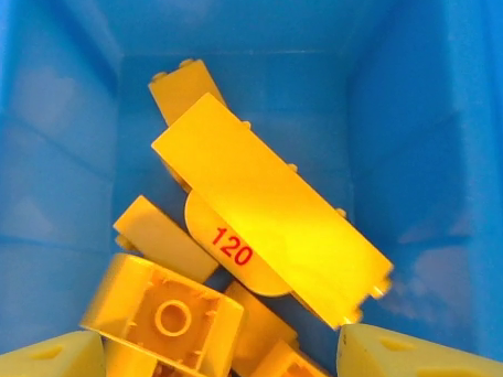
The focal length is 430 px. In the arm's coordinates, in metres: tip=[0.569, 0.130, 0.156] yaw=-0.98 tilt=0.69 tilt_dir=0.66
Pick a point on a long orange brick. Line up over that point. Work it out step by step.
Long orange brick: pixel (269, 206)
Spot straight below the gripper: (231, 322)
Error right in the image ≈ 0.015 m
Error up in the image ≈ 0.043 m
Image right, in the arm's axes = (cos(yaw), sin(yaw)) = (cos(-0.98), sin(-0.98)) = (0.557, -0.830)
Image up, in the arm's axes = (-sin(yaw), cos(yaw)) = (0.830, 0.557)
Move = error right * image right + error up * image up = 0.015 * (0.557, -0.830) + 0.043 * (0.830, 0.557) = (0.044, 0.012) m
Target = tip + move = (0.569, 0.130) + (0.044, 0.012) = (0.613, 0.142) m
Length of the move = sqrt(0.044^2 + 0.012^2) = 0.046 m
Lined up before the move (within 0.02 m)? 0.046 >= 0.02, so no
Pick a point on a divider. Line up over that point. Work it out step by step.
Divider: pixel (462, 140)
Spot straight below the gripper: (231, 322)
Error right in the image ≈ 0.066 m
Error up in the image ≈ 0.051 m
Image right, in the arm's axes = (cos(yaw), sin(yaw)) = (cos(-0.98), sin(-0.98)) = (0.557, -0.830)
Image up, in the arm's axes = (-sin(yaw), cos(yaw)) = (0.830, 0.557)
Move = error right * image right + error up * image up = 0.066 * (0.557, -0.830) + 0.051 * (0.830, 0.557) = (0.079, -0.026) m
Target = tip + move = (0.569, 0.130) + (0.079, -0.026) = (0.648, 0.104) m
Length of the move = sqrt(0.079^2 + (-0.026)^2) = 0.083 m
Lined up before the move (within 0.02 m)? 0.083 >= 0.02, so no
